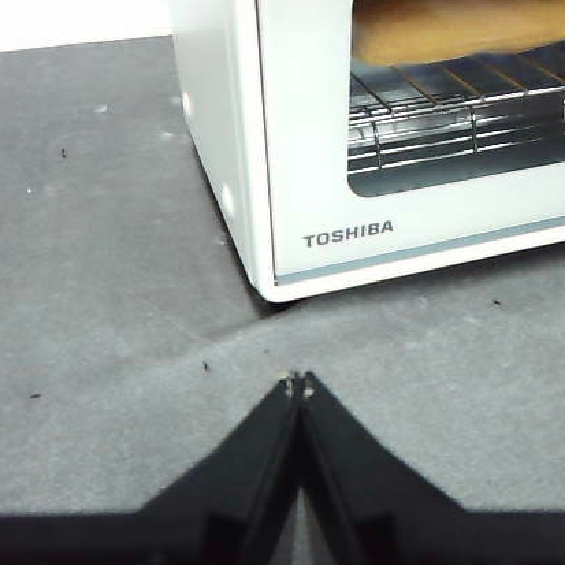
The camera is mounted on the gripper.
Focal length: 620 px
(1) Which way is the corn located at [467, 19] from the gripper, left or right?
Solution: right
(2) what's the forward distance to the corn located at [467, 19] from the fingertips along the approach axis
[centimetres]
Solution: 23.5 cm
